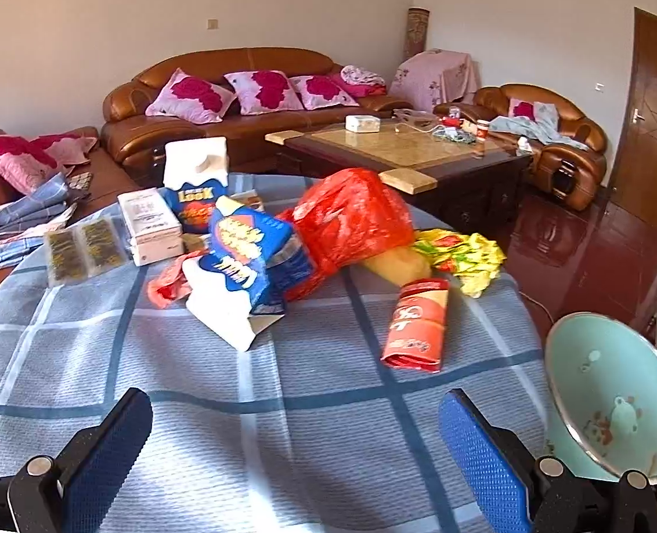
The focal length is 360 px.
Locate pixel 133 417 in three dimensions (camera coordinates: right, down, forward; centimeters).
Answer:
(-5.6, 4.3, 8.5)

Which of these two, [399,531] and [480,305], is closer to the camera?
[399,531]

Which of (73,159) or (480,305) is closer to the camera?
(480,305)

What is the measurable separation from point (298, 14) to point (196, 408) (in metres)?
3.503

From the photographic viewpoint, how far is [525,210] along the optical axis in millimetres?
2153

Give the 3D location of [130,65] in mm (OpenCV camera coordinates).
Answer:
(-1394, -1518, 2037)

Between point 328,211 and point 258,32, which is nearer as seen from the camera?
point 328,211

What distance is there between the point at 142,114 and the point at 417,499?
2405 mm

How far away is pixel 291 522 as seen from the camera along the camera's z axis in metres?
0.142

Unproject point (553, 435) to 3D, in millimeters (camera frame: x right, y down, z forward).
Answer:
(197, 137, 237)

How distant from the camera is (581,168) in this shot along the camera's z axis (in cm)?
208.0

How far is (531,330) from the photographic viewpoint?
0.292 metres

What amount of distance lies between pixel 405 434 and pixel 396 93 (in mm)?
3877

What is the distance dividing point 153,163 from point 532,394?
1.900 meters

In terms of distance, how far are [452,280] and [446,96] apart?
3.532 metres

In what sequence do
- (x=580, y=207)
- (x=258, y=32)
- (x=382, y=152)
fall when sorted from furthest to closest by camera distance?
(x=258, y=32)
(x=580, y=207)
(x=382, y=152)

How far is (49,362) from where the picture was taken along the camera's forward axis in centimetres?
22.8

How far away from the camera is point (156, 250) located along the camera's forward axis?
35.2 centimetres

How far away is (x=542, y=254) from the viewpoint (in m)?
1.684

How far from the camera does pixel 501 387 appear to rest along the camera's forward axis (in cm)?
23.7

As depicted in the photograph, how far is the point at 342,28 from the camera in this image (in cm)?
306.7

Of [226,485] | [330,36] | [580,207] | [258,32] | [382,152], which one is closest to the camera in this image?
[226,485]

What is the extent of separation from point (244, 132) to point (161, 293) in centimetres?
186.7
